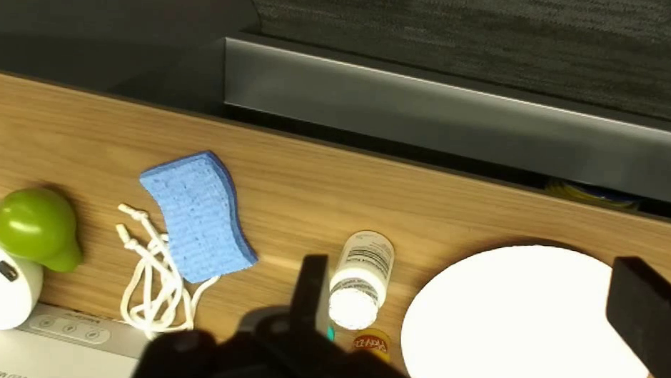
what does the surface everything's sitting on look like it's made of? it looks like wood, or something with a wood-grain finish.
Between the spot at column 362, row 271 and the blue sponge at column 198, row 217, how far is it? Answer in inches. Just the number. 6.5
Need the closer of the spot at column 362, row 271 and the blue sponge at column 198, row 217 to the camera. spot at column 362, row 271
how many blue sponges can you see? just one
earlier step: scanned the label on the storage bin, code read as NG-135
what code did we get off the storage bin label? the bin label code was NG-135.
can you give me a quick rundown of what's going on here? it's a view down onto a wood-look surface with a wavy blue sponge, a bundle of white cord, a green pear-shaped item, a small white bottle and a round white disc like a plate. dark gripper parts show at the bottom and right edge, and there's a dark panel with a grey metallic strip along the top.
